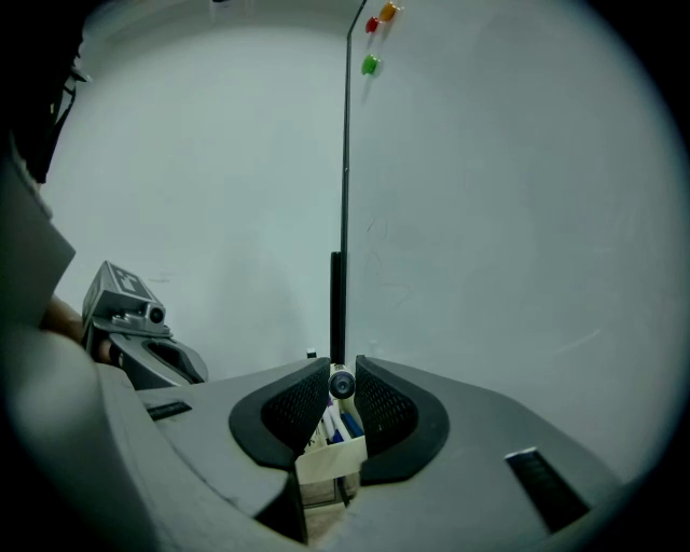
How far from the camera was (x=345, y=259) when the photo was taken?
7.95 inches

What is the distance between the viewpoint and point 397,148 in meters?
0.093

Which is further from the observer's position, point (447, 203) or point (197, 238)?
point (197, 238)

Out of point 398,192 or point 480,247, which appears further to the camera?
point 398,192

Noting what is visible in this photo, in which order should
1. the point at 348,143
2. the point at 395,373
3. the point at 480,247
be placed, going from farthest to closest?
the point at 348,143
the point at 395,373
the point at 480,247

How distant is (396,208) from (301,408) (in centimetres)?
12.8

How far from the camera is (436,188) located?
0.224 ft

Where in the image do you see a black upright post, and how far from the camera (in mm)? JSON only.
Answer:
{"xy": [337, 307], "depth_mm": 219}

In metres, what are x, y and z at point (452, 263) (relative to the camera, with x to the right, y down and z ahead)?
(0.046, -0.005, 0.064)

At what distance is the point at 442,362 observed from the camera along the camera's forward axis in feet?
0.216

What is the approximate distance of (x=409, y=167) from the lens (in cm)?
8.5

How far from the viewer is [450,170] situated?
0.059 metres

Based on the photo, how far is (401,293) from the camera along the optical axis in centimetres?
10.0

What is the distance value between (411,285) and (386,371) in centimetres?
5.1

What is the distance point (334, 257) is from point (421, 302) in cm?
15.5

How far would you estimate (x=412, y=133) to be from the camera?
77 mm

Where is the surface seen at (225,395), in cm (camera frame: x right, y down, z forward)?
(-4.5, 4.5, 4.5)

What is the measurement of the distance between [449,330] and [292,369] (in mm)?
86
